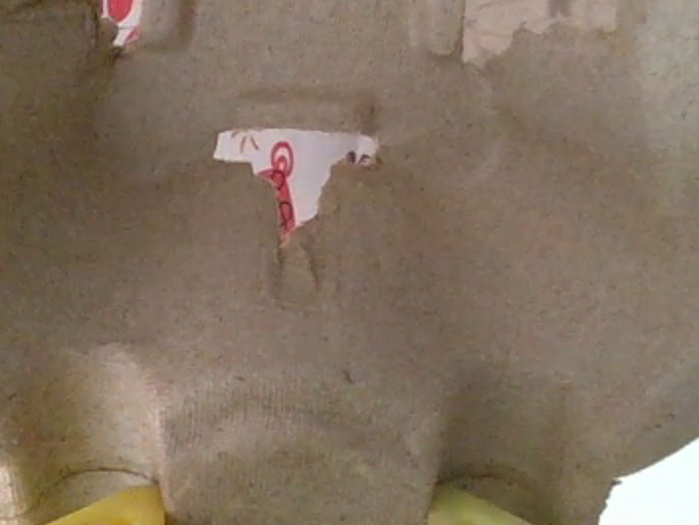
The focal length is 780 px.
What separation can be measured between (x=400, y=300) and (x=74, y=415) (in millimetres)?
39

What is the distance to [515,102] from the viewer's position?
0.317 feet

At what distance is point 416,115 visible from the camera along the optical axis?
0.10 meters

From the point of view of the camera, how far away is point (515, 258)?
9.4 centimetres

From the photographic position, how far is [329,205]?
96 millimetres

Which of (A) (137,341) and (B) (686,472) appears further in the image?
(B) (686,472)

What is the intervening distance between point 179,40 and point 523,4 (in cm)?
4.1

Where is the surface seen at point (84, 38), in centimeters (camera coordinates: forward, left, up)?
(8.4, 2.9, 2.5)

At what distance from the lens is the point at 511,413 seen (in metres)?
0.09

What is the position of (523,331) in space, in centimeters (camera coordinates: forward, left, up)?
(9.1, -2.0, -0.8)

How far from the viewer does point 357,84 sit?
99 millimetres

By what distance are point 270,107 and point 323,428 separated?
0.04m

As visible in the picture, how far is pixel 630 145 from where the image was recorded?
0.273 ft

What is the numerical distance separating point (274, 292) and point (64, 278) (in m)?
0.02

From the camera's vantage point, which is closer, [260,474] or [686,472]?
[260,474]

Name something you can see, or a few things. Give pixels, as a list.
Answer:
- tan moulded-pulp cup carrier [290,175]

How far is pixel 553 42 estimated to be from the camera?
3.52 inches
